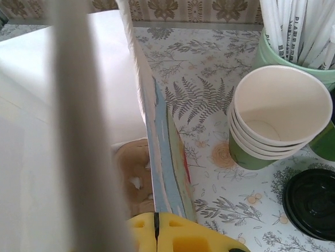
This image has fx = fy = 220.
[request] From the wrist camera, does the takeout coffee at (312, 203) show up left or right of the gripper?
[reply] Should be right.
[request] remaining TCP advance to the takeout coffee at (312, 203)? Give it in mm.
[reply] I'd say 161 millimeters.
